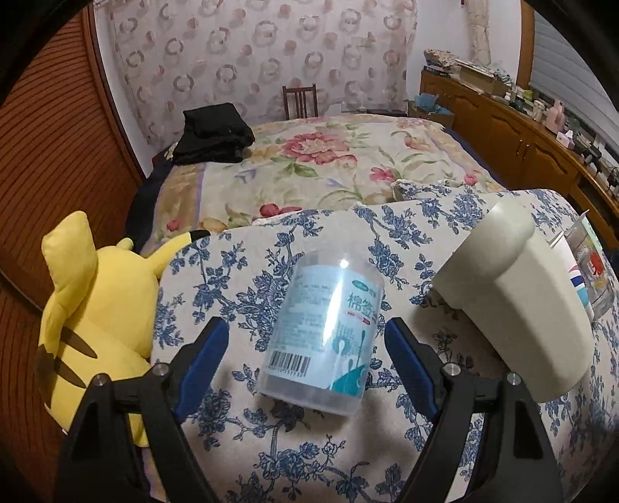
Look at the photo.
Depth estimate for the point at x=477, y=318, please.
11.6 cm

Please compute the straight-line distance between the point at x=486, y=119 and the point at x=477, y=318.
170.1 cm

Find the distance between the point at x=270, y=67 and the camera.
127.9 cm

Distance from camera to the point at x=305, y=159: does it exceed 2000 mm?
no

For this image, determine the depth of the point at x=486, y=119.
103.3 cm

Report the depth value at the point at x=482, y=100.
99.1 cm

